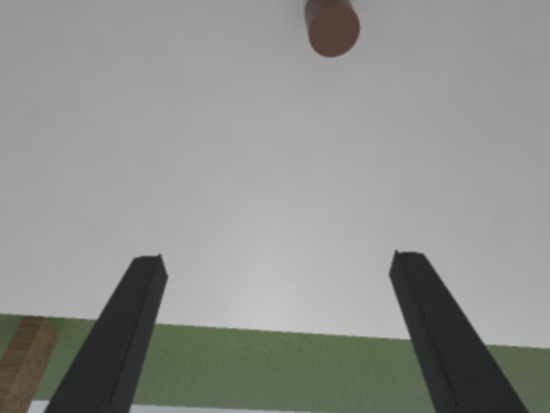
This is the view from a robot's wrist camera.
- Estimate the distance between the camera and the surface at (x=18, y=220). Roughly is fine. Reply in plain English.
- 30 cm from the camera.
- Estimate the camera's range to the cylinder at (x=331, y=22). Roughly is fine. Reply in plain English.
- 16 cm from the camera.
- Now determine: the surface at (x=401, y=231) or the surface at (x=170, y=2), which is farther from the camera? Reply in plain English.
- the surface at (x=401, y=231)
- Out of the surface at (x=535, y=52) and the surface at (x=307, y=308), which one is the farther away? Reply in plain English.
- The surface at (x=307, y=308) is more distant.
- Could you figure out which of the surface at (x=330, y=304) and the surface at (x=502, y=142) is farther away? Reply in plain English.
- It would be the surface at (x=330, y=304).
